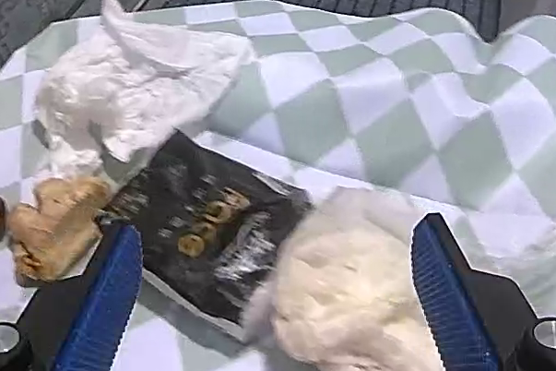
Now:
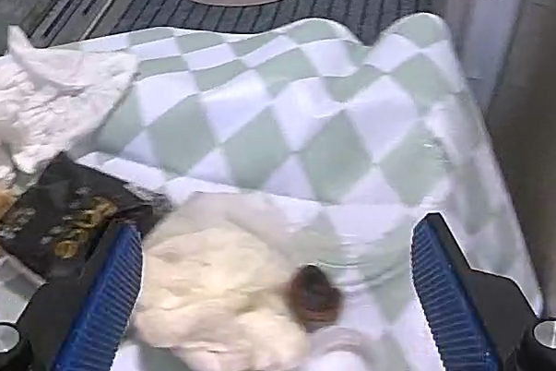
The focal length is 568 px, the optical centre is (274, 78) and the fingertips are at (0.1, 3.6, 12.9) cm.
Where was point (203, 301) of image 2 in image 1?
[353, 311]
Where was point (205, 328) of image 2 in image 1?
[355, 341]
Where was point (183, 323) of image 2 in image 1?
[332, 335]
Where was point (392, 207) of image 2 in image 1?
[535, 218]
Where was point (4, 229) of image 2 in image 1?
[110, 217]
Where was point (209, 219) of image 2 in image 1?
[349, 217]
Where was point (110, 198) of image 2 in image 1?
[241, 189]
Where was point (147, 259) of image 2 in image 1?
[289, 262]
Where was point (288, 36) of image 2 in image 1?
[413, 25]
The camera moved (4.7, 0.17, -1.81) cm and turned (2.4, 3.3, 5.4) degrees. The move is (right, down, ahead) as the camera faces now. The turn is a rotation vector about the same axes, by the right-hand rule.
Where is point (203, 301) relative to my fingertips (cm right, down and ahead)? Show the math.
Match in image 1: (353, 311)
Lens distortion: too large to triangulate
Estimated depth ≈ 18.5 cm
Right of the camera ≈ -2.5 cm
Down from the camera ≈ 7.7 cm
Offset = (right, down, depth) - fingertips = (-2.5, 7.7, 18.5) - (0.1, 3.6, 12.9) = (-2.6, 4.1, 5.6) cm
Would closing now pinch that exact spot? no
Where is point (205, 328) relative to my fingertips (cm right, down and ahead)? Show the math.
Match in image 1: (355, 341)
Lens distortion: too large to triangulate
Estimated depth ≈ 17.8 cm
Right of the camera ≈ -2.4 cm
Down from the camera ≈ 8.5 cm
Offset = (right, down, depth) - fingertips = (-2.4, 8.5, 17.8) - (0.1, 3.6, 12.9) = (-2.5, 4.9, 4.9) cm
Would closing now pinch that exact spot? no
